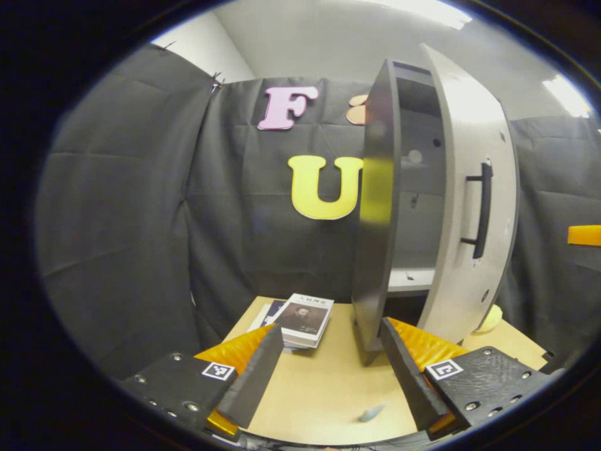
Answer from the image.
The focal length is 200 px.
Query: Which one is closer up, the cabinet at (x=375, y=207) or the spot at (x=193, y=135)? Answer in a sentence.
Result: Looking at the cabinet at (x=375, y=207) and the spot at (x=193, y=135), the camera sits closer to the cabinet at (x=375, y=207).
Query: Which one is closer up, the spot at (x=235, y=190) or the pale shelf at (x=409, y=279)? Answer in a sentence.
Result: Looking at the spot at (x=235, y=190) and the pale shelf at (x=409, y=279), the camera sits closer to the pale shelf at (x=409, y=279).
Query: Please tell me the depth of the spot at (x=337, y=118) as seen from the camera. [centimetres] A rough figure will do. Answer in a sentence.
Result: The distance between the lens and the spot at (x=337, y=118) is 88 cm.
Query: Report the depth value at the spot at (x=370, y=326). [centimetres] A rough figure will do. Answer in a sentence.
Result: The depth of the spot at (x=370, y=326) is 41 cm.
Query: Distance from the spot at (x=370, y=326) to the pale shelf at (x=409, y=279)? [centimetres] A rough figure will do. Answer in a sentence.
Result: From the pale shelf at (x=409, y=279) to the spot at (x=370, y=326) it is 16 cm.
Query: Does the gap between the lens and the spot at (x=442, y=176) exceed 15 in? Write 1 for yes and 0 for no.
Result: 1
